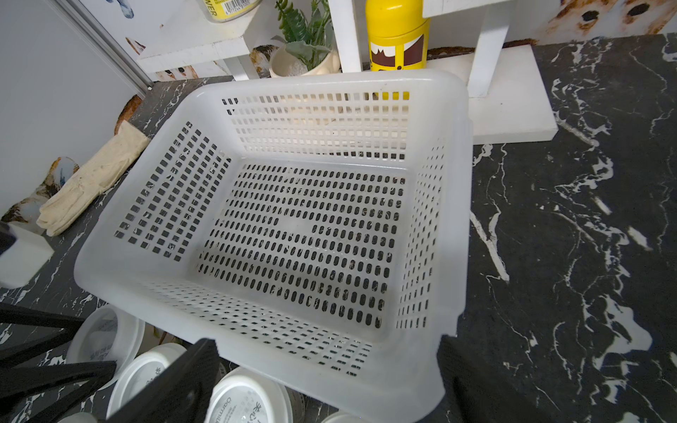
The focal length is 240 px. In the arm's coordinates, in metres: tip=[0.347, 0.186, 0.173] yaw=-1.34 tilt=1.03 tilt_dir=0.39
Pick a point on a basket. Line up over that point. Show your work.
Basket: at (278, 237)
Where the gripper would land: (362, 357)
Offset right in the picture ≈ -0.108 m
Offset up in the picture ≈ 0.128 m
Picture right, in the arm's axes = (cos(yaw), sin(yaw)) = (cos(-1.34), sin(-1.34)) = (0.229, -0.973)
Picture up, in the arm's axes = (-sin(yaw), cos(yaw)) = (0.973, 0.229)
Move = offset right × picture right + offset up × picture up = -0.108 × (0.229, -0.973) + 0.128 × (0.973, 0.229) = (0.100, 0.134) m
Target = tip + move = (0.347, 0.186) + (0.100, 0.134) = (0.447, 0.320) m
Distance to move = √(0.100² + 0.134²) = 0.167 m
Already lined up (within 0.02 m)? 0.167 ≥ 0.02, so no
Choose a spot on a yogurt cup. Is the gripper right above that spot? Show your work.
Yogurt cup: at (149, 365)
Where the gripper would land: (362, 357)
Offset right in the picture ≈ -0.184 m
Offset up in the picture ≈ -0.006 m
Picture right, in the arm's axes = (cos(yaw), sin(yaw)) = (cos(-1.34), sin(-1.34)) = (0.229, -0.973)
Picture up, in the arm's axes = (-sin(yaw), cos(yaw)) = (0.973, 0.229)
Move = offset right × picture right + offset up × picture up = -0.184 × (0.229, -0.973) + (-0.006) × (0.973, 0.229) = (-0.048, 0.178) m
Target = tip + move = (0.347, 0.186) + (-0.048, 0.178) = (0.299, 0.364) m
Distance to move = √((-0.048)² + 0.178²) = 0.184 m
Lined up (within 0.02 m)? 0.184 ≥ 0.02, so no
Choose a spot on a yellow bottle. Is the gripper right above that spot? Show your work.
Yellow bottle: at (398, 27)
Where the gripper would land: (362, 357)
Offset right in the picture ≈ 0.068 m
Offset up in the picture ≈ 0.292 m
Picture right, in the arm's axes = (cos(yaw), sin(yaw)) = (cos(-1.34), sin(-1.34)) = (0.229, -0.973)
Picture up, in the arm's axes = (-sin(yaw), cos(yaw)) = (0.973, 0.229)
Move = offset right × picture right + offset up × picture up = 0.068 × (0.229, -0.973) + 0.292 × (0.973, 0.229) = (0.300, 0.001) m
Target = tip + move = (0.347, 0.186) + (0.300, 0.001) = (0.647, 0.187) m
Distance to move = √(0.300² + 0.001²) = 0.300 m
Lined up (within 0.02 m)? 0.300 ≥ 0.02, so no
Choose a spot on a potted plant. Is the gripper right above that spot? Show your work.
Potted plant: at (309, 55)
Where the gripper would land: (362, 357)
Offset right in the picture ≈ -0.041 m
Offset up in the picture ≈ 0.316 m
Picture right, in the arm's axes = (cos(yaw), sin(yaw)) = (cos(-1.34), sin(-1.34)) = (0.229, -0.973)
Picture up, in the arm's axes = (-sin(yaw), cos(yaw)) = (0.973, 0.229)
Move = offset right × picture right + offset up × picture up = -0.041 × (0.229, -0.973) + 0.316 × (0.973, 0.229) = (0.298, 0.112) m
Target = tip + move = (0.347, 0.186) + (0.298, 0.112) = (0.645, 0.298) m
Distance to move = √(0.298² + 0.112²) = 0.318 m
Lined up (within 0.02 m)? 0.318 ≥ 0.02, so no
